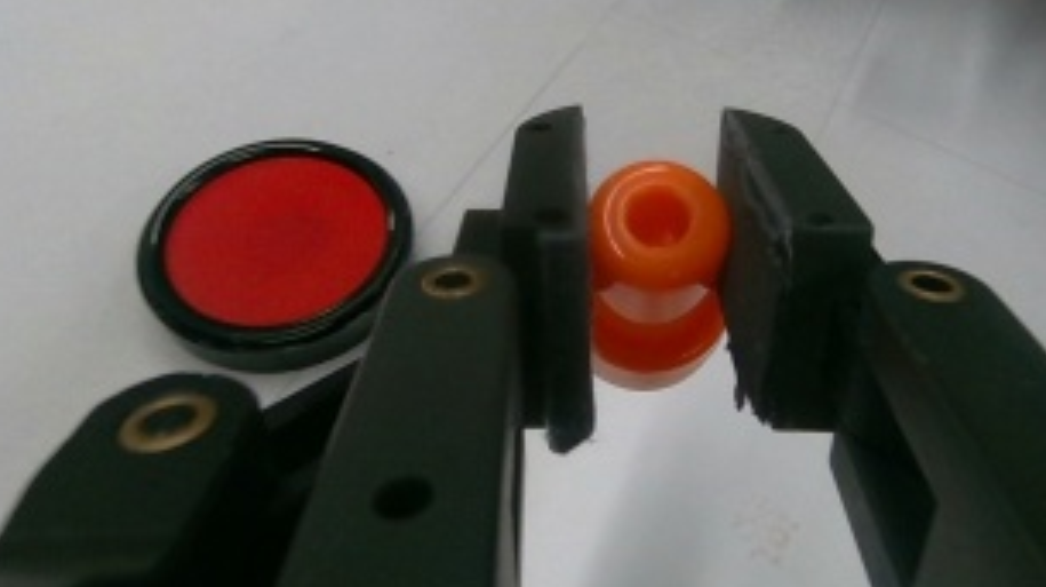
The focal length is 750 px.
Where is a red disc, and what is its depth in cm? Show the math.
Pixel: (279, 228)
Opposite edges: (169, 277), (383, 206)
Size in pixels = sqrt((383 - 169)^2 + (277 - 206)^2) = 225 px
Actual size: about 5.5 cm
Distance = focal length * actual size / size in pixels = 750 * 5.5 / 225 = 18.3 cm
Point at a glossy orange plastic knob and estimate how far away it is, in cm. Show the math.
Pixel: (656, 211)
Opposite edges: (660, 163), (660, 386)
Size in pixels = 386 - 163 = 223 px
Actual size: about 3.3 cm
Distance = focal length * actual size / size in pixels = 750 * 3.3 / 223 = 11.1 cm
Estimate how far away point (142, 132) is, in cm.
22.4
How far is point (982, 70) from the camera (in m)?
0.297
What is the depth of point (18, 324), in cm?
18.4
